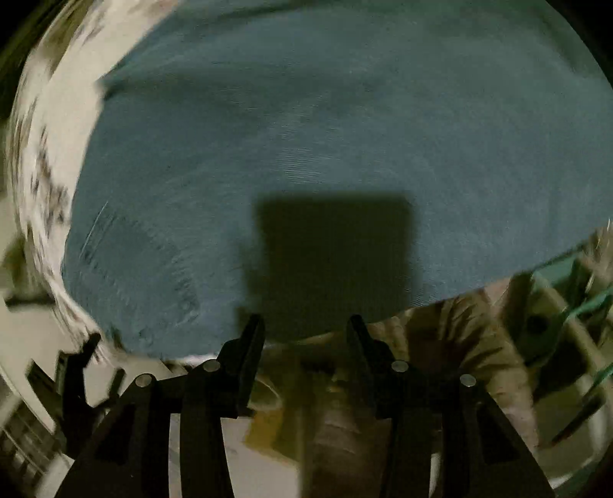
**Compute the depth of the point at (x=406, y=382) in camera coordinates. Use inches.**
The depth is 2.7 in.

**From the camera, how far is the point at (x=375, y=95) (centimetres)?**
Roughly 9.5 cm.

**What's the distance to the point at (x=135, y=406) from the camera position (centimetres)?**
Estimated at 5.3 cm.

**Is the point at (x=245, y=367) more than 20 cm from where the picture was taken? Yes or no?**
no

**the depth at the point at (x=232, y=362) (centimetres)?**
Roughly 8.4 cm.

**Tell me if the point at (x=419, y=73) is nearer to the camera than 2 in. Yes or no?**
no

